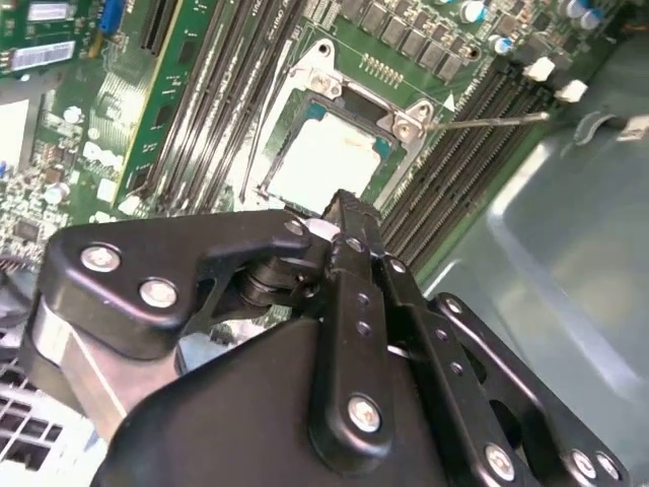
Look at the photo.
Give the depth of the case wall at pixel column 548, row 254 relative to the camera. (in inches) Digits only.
7.0
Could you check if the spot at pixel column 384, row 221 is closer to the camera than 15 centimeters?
No
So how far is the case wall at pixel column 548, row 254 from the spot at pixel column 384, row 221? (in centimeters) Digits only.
8.4
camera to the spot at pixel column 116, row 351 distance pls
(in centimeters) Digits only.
6.6
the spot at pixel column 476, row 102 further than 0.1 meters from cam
Yes
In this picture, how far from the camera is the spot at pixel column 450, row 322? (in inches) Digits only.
4.4
